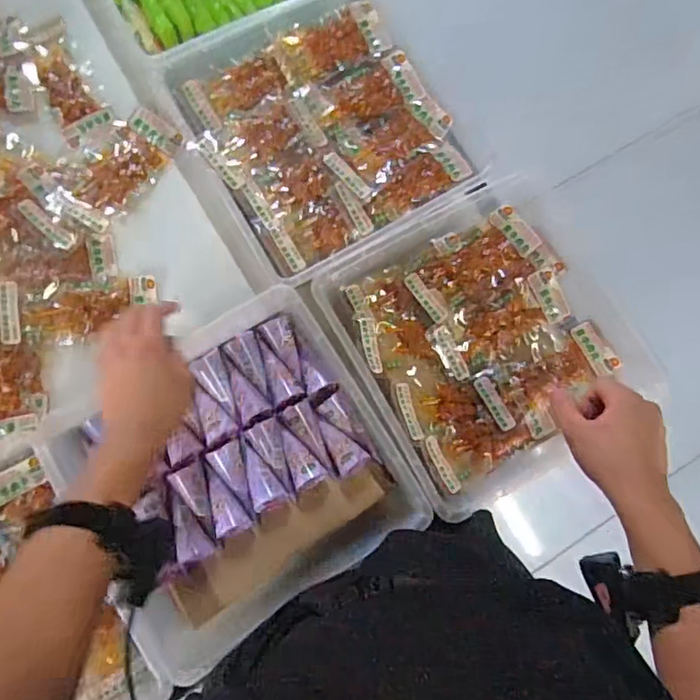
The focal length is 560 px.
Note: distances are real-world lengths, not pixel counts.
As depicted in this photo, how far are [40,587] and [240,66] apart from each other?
564 mm

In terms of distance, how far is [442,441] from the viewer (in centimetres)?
63.0

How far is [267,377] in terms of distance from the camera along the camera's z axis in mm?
614

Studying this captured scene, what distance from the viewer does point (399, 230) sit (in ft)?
2.03

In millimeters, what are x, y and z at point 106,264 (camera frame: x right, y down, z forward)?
(-274, -96, 626)

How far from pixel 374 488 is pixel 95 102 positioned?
55.0cm

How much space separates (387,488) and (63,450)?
0.34 m

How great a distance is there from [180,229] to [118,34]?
244 mm

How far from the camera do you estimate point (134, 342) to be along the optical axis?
19.04 inches

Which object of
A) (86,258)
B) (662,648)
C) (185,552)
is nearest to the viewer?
(662,648)

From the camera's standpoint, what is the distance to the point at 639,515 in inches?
18.15

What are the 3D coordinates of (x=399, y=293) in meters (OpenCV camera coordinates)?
(0.058, -0.066, 0.651)

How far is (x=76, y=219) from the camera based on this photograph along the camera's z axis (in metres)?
0.60

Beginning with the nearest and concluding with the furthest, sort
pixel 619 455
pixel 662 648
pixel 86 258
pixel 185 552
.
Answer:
pixel 662 648
pixel 619 455
pixel 185 552
pixel 86 258

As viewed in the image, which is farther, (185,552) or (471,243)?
(471,243)

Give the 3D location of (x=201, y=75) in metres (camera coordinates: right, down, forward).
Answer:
(-0.170, -0.313, 0.635)

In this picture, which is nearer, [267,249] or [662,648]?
[662,648]

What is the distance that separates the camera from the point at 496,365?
0.66 m

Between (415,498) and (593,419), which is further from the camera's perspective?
(415,498)

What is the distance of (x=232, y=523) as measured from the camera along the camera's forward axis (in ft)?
1.89

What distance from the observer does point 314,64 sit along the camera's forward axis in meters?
0.65

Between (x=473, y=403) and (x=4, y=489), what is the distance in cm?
50.6

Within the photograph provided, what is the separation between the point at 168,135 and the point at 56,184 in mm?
136
